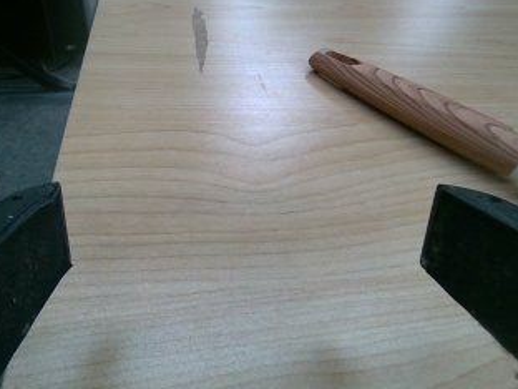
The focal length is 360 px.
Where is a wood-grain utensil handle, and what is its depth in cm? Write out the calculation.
Position in the image: (460, 127)
Endpoints: (415, 130), (433, 92)
Size in pixels = √((433 - 415)² + (130 - 92)²) = 42 px
Actual size ≈ 2.0 cm
Depth = focal length · actual size / size in pixels = 360 · 2.0 / 42 = 17.1 cm
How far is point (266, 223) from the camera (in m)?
0.145
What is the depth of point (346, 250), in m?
0.138
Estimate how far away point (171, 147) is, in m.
0.172
